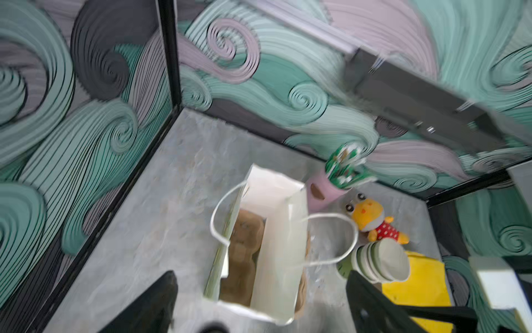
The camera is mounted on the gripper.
range to the white paper bag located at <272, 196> from gripper tips (inches) = 13.0
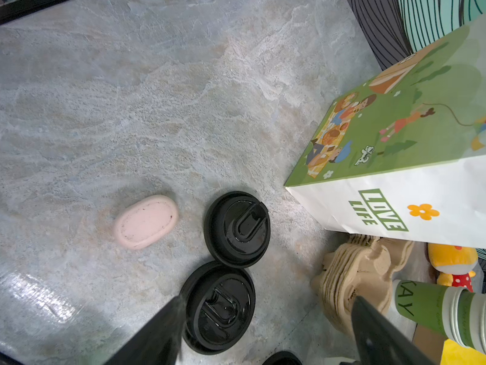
range to the round black lid located at <237, 222> from gripper tips (inches) = 5.9
